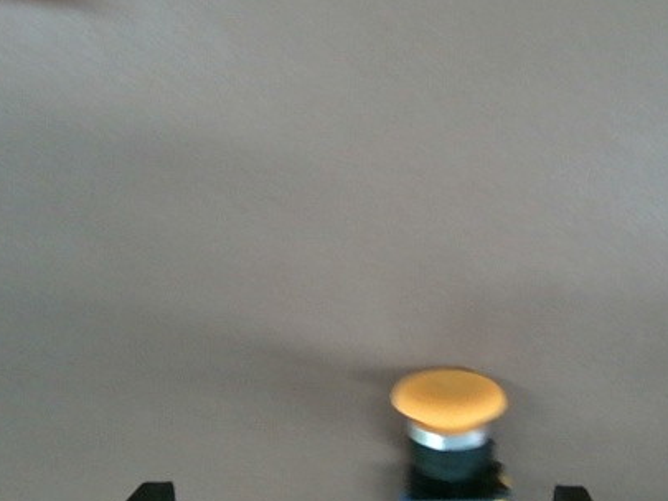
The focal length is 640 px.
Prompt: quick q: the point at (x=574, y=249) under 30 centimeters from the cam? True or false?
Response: true

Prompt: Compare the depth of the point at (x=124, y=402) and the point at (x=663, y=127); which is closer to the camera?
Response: the point at (x=663, y=127)

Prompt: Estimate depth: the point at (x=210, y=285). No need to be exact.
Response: 25 centimeters

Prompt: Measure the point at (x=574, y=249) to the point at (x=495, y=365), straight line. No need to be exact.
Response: 5 centimeters

